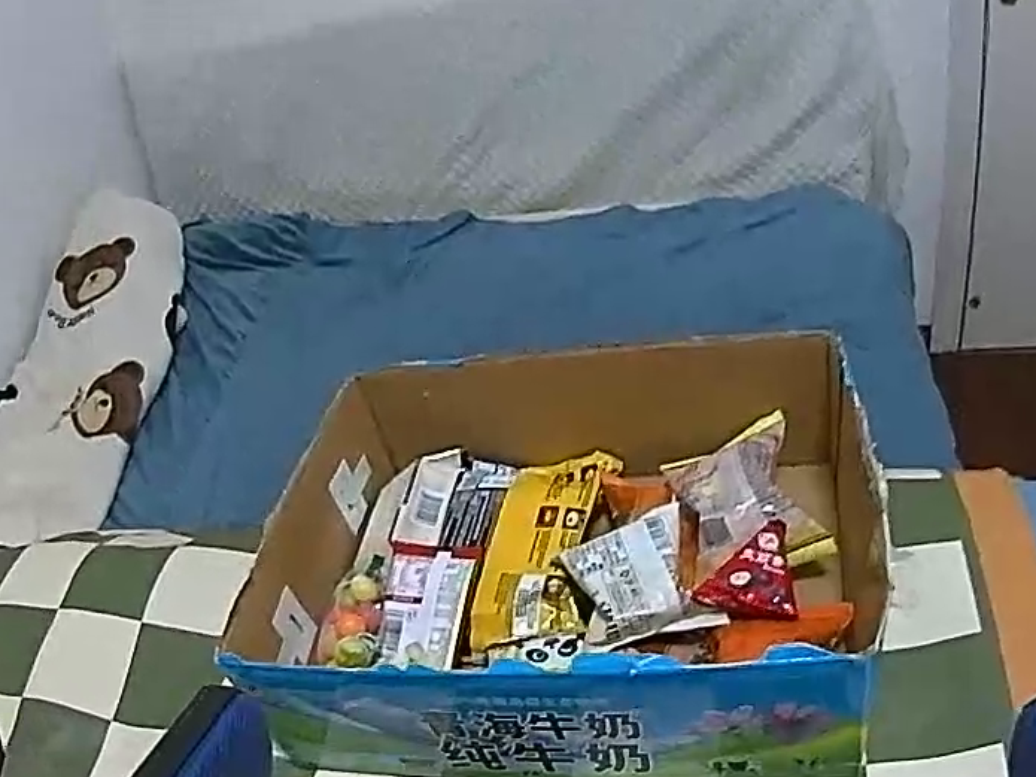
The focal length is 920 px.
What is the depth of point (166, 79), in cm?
167.4
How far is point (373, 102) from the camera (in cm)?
171.0
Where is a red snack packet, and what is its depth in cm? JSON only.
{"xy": [756, 582], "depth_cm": 49.8}
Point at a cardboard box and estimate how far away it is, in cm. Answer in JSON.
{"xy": [640, 400], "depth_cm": 61.2}
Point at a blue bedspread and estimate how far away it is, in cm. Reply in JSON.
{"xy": [300, 306], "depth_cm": 159.6}
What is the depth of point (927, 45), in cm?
165.1
